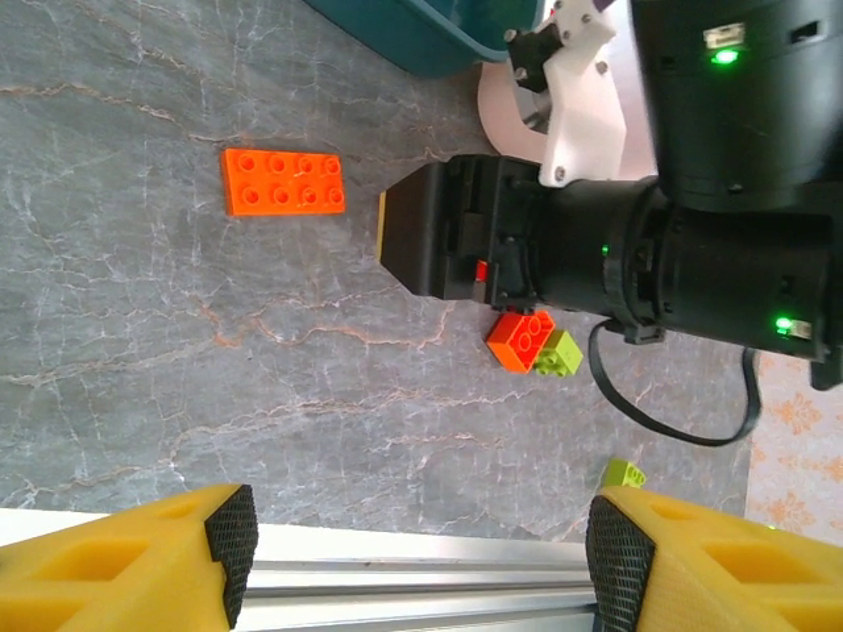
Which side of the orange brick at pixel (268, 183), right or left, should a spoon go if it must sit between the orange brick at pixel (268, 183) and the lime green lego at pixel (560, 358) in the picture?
right
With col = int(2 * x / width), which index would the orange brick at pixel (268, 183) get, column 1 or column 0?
column 0
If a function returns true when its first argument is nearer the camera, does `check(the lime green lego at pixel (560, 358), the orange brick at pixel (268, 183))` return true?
no
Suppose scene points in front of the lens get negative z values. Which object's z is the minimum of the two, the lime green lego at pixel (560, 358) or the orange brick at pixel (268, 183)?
the lime green lego
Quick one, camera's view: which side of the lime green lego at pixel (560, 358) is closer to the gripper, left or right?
left
